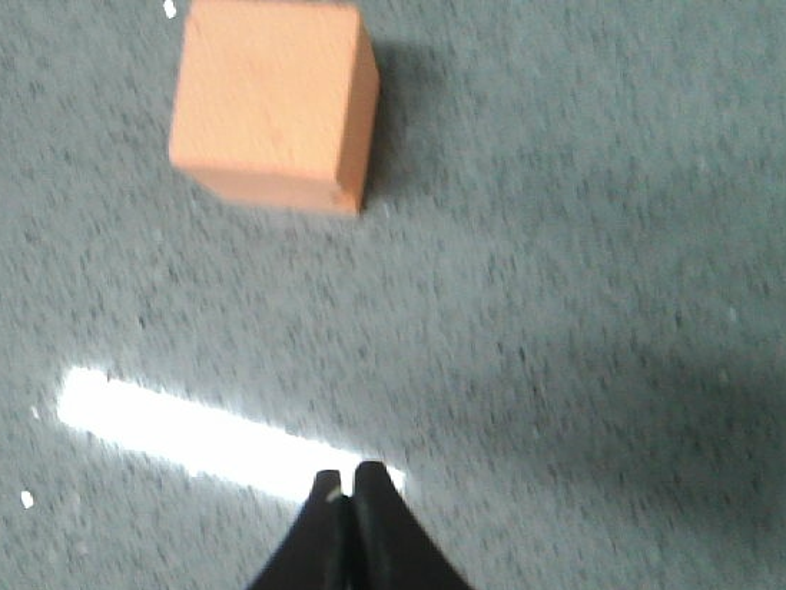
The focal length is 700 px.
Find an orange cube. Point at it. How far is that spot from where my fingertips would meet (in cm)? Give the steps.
Where the fingertips would meet: at (365, 520), depth ~ 11.7 cm
Orange cube: at (277, 85), depth ~ 23.8 cm
Ahead = object depth - fingertip depth = 23.8 - 11.7 = 12.1 cm
Right of the fingertips ~ -2.7 cm
Down from the fingertips ~ -11.3 cm
Straight-line distance = sqrt(ahead**2 + right**2 + down**2) = sqrt(12.1**2 + (-2.7)**2 + (-11.3)**2) = 16.8 cm
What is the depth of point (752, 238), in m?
0.270
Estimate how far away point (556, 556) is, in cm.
27.5
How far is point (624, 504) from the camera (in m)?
0.272
